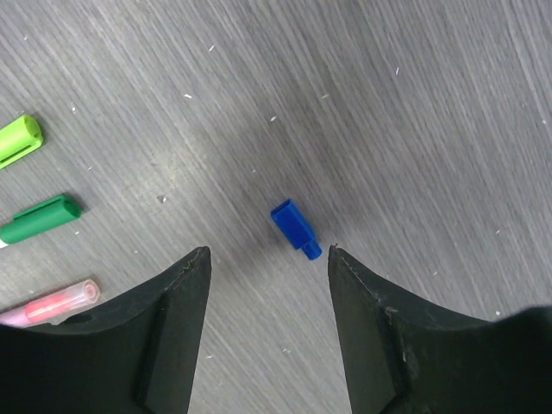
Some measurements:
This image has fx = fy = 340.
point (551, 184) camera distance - 17.8 cm
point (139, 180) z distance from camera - 17.5 cm
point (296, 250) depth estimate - 18.8 cm
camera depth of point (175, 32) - 15.4 cm
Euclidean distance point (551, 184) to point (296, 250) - 14.0 cm
